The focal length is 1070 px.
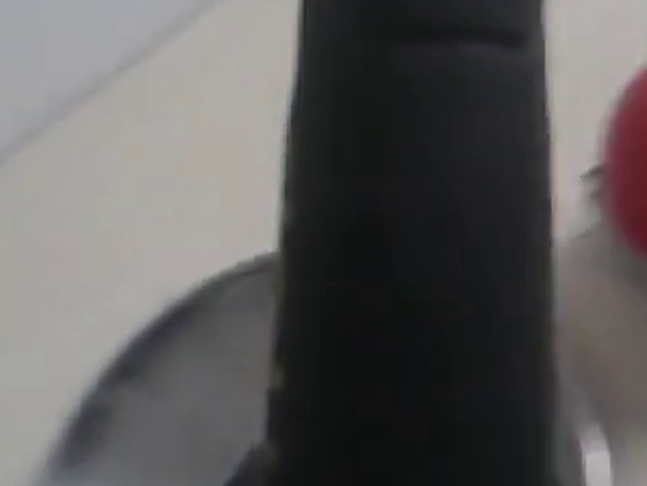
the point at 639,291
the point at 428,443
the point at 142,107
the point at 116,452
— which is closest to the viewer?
the point at 428,443

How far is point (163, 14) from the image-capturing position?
21.27 inches

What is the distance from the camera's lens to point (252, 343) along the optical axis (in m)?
0.393

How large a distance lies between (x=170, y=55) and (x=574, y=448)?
316mm

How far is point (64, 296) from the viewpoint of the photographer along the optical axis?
18.49 inches

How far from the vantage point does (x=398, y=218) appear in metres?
0.067

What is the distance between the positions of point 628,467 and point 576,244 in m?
0.087

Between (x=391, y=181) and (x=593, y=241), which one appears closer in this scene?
(x=391, y=181)

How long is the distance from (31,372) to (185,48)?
7.16 inches

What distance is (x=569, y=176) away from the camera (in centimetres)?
39.1

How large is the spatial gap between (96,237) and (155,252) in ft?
0.122

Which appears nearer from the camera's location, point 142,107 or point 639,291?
point 639,291

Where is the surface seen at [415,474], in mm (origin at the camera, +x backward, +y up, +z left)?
(-66, -14, -6)

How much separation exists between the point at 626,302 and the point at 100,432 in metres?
0.192

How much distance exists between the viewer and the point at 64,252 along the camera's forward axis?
487 millimetres

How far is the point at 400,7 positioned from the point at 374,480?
30 millimetres

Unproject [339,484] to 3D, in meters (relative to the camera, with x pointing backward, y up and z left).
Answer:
(-0.067, -0.015, -0.001)

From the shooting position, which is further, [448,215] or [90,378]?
[90,378]

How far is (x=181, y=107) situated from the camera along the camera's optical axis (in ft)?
1.687

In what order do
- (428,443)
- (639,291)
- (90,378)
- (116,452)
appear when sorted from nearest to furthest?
(428,443) < (639,291) < (116,452) < (90,378)

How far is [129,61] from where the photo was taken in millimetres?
547

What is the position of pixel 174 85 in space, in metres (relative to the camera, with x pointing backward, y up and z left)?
(-0.526, 0.077, 0.072)

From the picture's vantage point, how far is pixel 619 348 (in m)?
0.341
